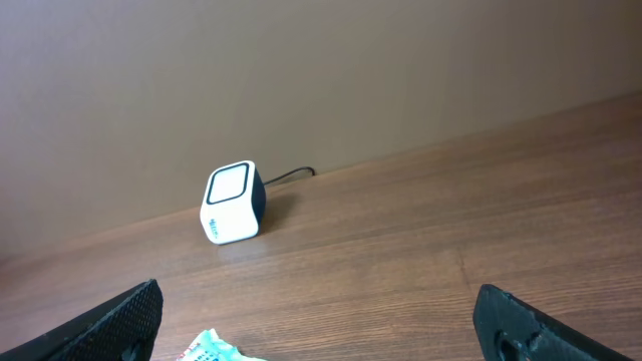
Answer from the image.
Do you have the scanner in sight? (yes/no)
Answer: Yes.
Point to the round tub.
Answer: Round tub not visible.
